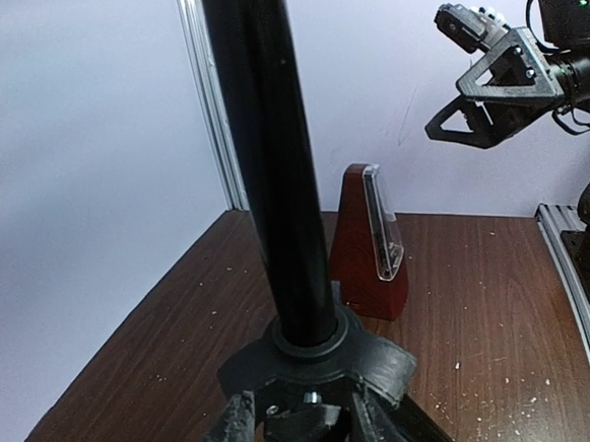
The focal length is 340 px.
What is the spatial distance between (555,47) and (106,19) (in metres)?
0.659

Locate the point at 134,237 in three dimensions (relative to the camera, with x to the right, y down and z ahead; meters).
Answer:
(-0.285, 0.028, 0.562)

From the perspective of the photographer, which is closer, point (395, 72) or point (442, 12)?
point (442, 12)

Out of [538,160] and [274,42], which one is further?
[538,160]

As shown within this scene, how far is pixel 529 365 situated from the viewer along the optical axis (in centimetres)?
31.6

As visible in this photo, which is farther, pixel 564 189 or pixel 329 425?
pixel 564 189

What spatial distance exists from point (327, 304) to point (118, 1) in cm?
66.8

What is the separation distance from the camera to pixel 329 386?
0.094m

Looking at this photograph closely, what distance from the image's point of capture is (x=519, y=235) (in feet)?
1.757

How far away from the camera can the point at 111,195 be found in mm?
517

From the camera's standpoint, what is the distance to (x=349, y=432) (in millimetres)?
86

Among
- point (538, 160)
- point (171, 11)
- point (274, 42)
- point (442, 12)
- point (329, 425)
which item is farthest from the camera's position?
point (171, 11)

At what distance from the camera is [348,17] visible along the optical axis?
1.869ft

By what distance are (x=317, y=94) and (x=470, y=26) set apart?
1.436 ft

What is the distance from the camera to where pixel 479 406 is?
0.295 metres

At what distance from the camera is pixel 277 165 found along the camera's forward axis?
78 mm

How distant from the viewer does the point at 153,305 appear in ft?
1.785

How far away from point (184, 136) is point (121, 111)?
176mm

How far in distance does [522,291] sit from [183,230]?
63.3 cm

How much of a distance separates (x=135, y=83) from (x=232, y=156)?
30.8 centimetres

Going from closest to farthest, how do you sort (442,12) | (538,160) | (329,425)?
(329,425) → (442,12) → (538,160)

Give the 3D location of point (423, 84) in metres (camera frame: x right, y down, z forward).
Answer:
(0.245, -0.263, 0.587)

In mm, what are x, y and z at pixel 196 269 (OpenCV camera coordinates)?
(-187, 90, 625)
